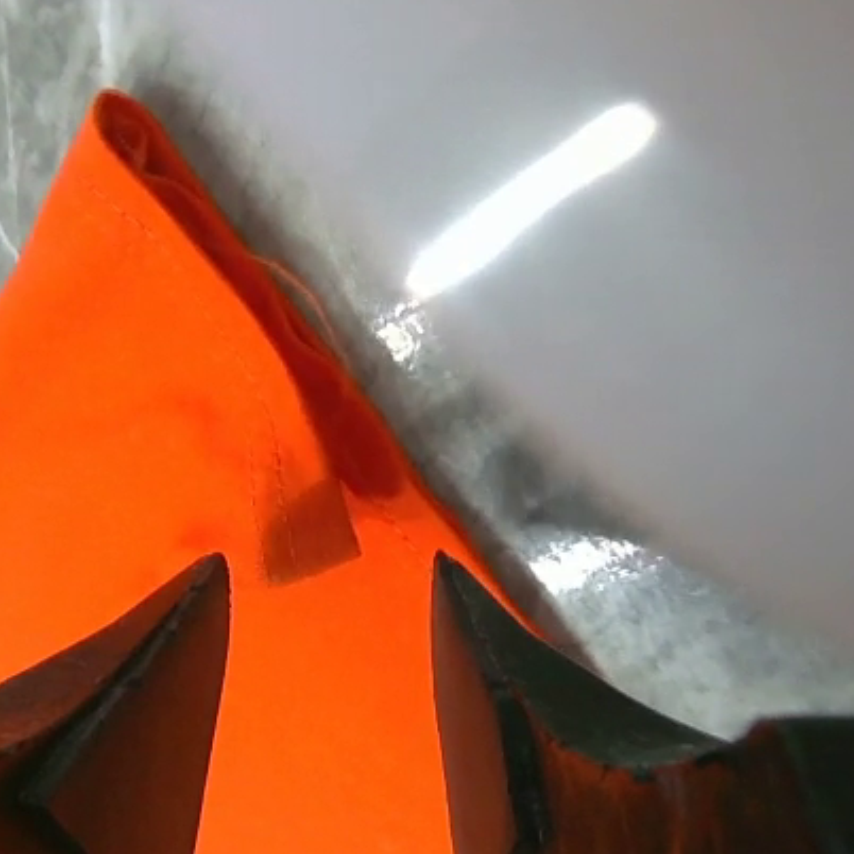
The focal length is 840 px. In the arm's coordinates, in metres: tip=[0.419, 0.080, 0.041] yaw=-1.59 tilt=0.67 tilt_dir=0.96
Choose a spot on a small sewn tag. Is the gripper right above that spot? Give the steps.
Small sewn tag: pixel (306, 536)
Going straight down, the gripper lands at: (389, 526)
Offset right in the image ≈ -0.011 m
Offset up in the image ≈ 0.000 m
Image right, in the arm's axes = (cos(yaw), sin(yaw)) = (cos(-1.59), sin(-1.59)) = (-0.019, -1.000)
Image up, in the arm's axes = (-sin(yaw), cos(yaw)) = (1.000, -0.019)
Move = offset right × image right + offset up × image up = -0.011 × (-0.019, -1.000) + 0.000 × (1.000, -0.019) = (0.000, 0.011) m
Goal = tip + move = (0.419, 0.080) + (0.000, 0.011) = (0.419, 0.091) m
Distance to move = √(0.000² + 0.011²) = 0.011 m
Lined up (within 0.02 m)? 0.011 < 0.02, so yes
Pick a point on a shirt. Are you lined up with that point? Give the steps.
Shirt: pixel (128, 398)
Going straight down, the gripper lands at: (389, 526)
Offset right in the image ≈ -0.065 m
Offset up in the image ≈ 0.013 m
Image right, in the arm's axes = (cos(yaw), sin(yaw)) = (cos(-1.59), sin(-1.59)) = (-0.019, -1.000)
Image up, in the arm's axes = (-sin(yaw), cos(yaw)) = (1.000, -0.019)
Move = offset right × image right + offset up × image up = -0.065 × (-0.019, -1.000) + 0.013 × (1.000, -0.019) = (0.014, 0.065) m
Goal = tip + move = (0.419, 0.080) + (0.014, 0.065) = (0.433, 0.145) m
Distance to move = √(0.014² + 0.065²) = 0.066 m
Lined up (within 0.02 m)? 0.066 ≥ 0.02, so no
